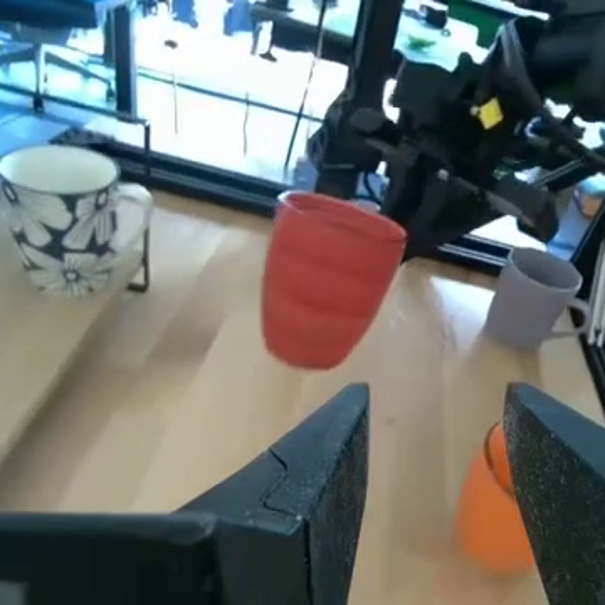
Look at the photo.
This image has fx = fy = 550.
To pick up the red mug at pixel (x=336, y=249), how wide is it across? 3.1 inches.
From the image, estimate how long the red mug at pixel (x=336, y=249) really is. 4.5 inches.
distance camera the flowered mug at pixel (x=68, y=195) 15.9 inches.
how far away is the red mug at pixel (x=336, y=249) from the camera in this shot 12.8 inches.
